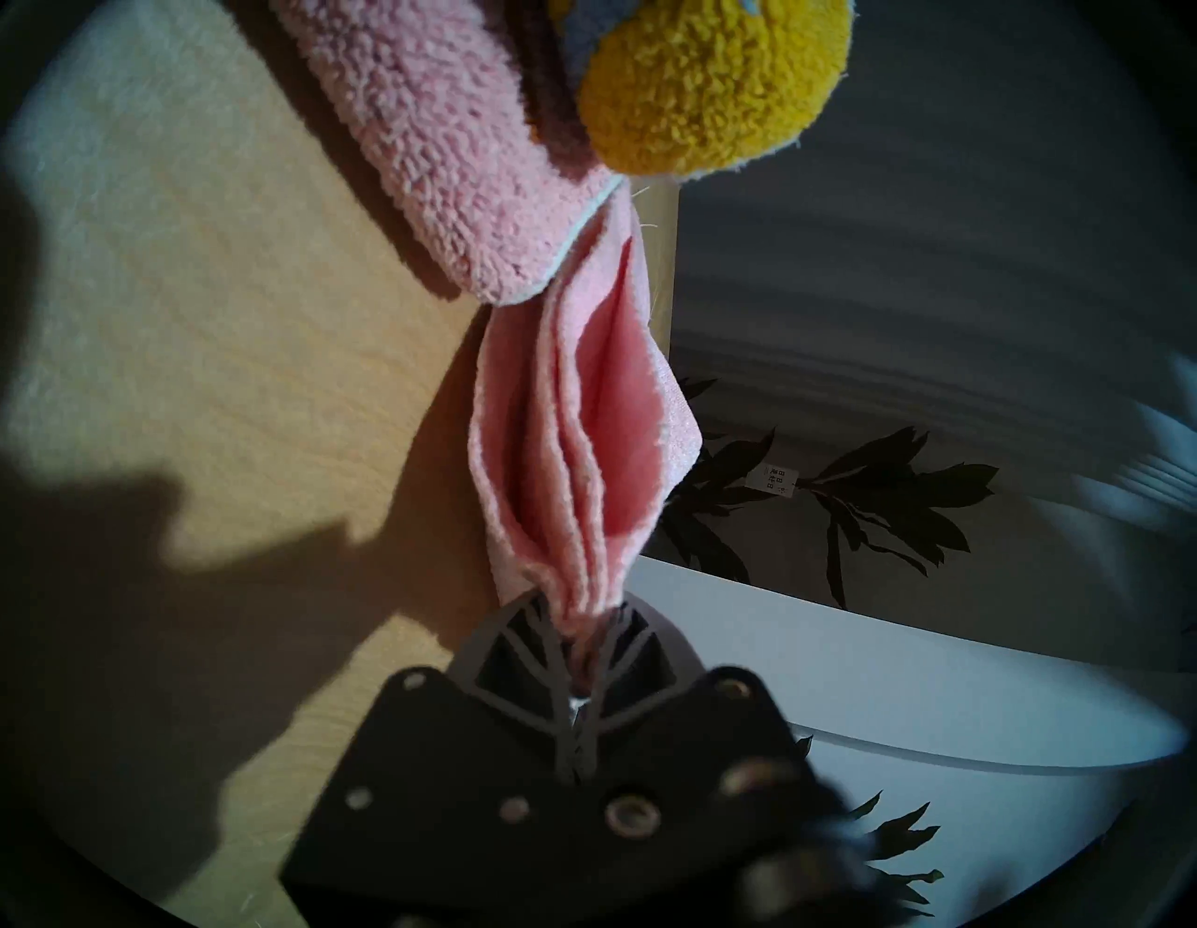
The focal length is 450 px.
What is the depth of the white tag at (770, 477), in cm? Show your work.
Real span: about 12.4 cm
Opposite edges: (749, 472), (795, 484)
Apparent span = sqrt((795 - 749)^2 + (484 - 472)^2) = 48 px
Depth = focal length * real span / apparent span = 450 * 12.4 / 48 = 116.2 cm
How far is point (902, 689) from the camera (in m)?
0.684
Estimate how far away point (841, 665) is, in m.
0.714
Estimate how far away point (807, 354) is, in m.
1.105
